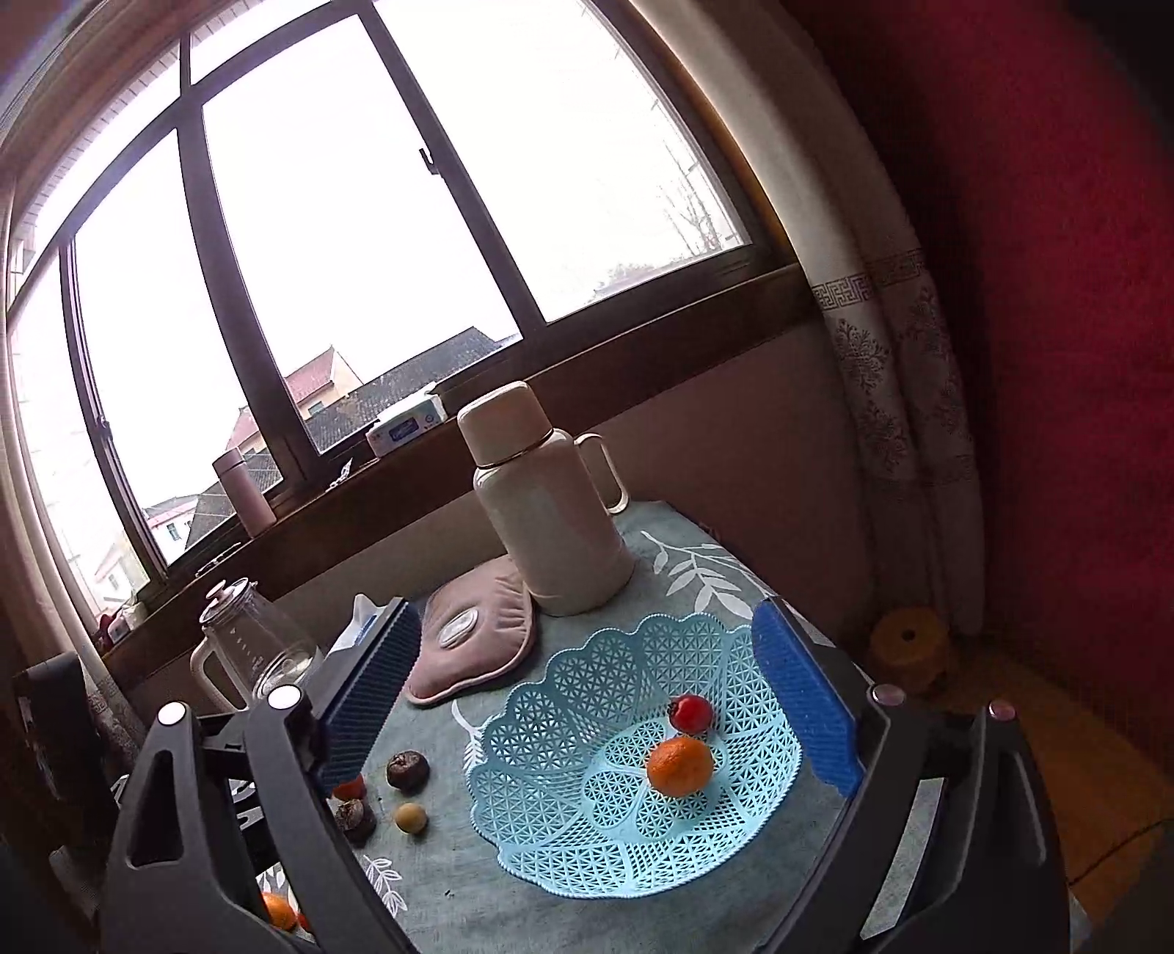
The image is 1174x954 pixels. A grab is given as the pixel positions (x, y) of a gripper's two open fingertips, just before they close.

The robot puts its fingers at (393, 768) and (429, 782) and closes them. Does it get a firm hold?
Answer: Yes

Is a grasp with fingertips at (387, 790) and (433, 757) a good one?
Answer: Yes

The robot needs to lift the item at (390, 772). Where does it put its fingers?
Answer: [[389, 796], [432, 750]]

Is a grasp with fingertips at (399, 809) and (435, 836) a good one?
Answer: Yes

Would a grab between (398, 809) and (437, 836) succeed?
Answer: Yes

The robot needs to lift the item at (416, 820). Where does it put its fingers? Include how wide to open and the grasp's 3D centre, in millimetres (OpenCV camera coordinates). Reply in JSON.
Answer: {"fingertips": [[410, 846], [418, 798]], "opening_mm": 52, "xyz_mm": [-137, 276, 271]}

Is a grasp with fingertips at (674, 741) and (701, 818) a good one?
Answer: Yes

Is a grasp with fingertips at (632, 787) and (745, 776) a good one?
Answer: Yes

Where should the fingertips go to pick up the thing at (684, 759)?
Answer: [[625, 791], [753, 760]]

